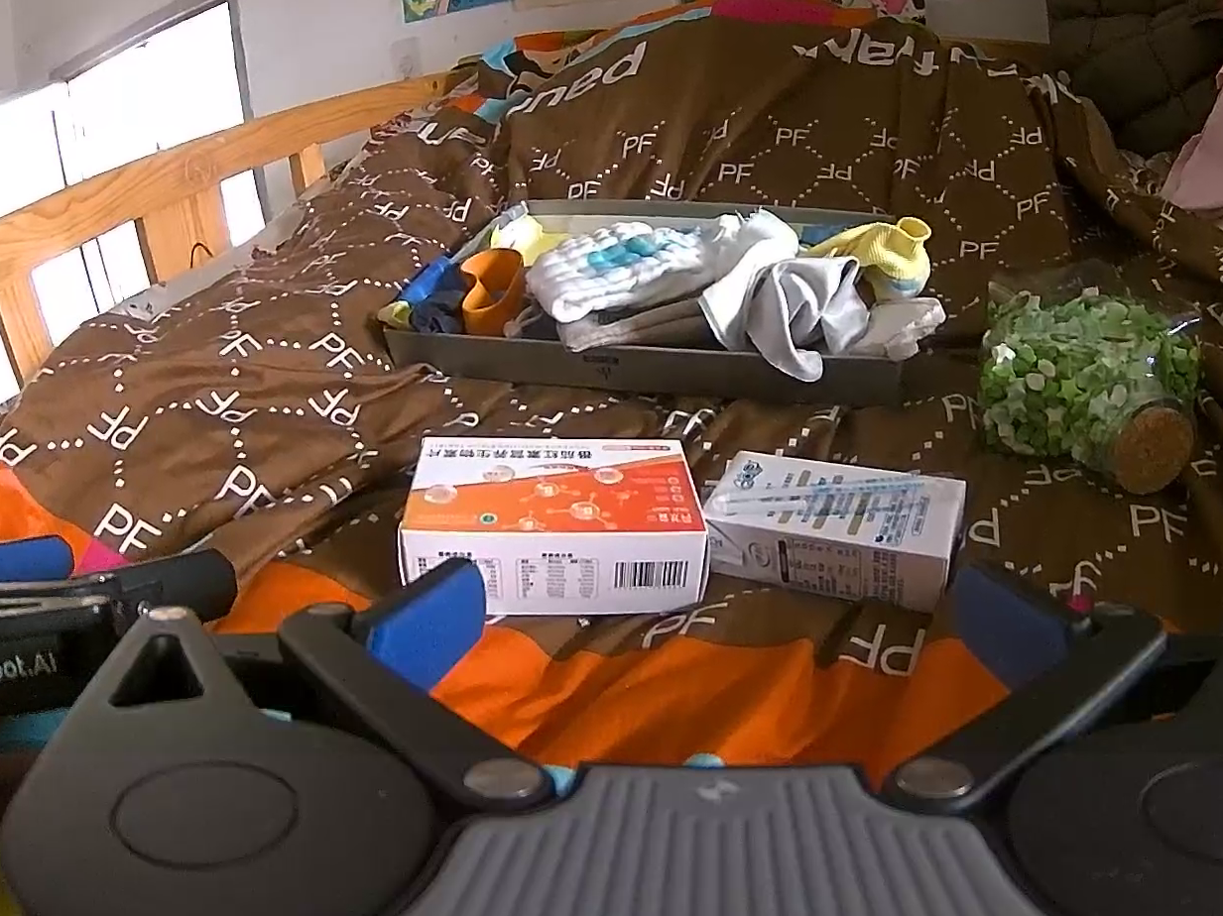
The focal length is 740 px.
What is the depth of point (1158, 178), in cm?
62.8
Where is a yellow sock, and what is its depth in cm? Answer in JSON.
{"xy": [885, 253], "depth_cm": 43.4}
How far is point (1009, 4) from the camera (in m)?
1.043
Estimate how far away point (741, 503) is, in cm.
32.7
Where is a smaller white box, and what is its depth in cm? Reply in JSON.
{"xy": [839, 526], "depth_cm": 30.6}
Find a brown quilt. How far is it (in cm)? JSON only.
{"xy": [246, 382], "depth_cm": 37.5}
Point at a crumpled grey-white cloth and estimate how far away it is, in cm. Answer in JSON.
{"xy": [796, 309], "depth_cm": 42.4}
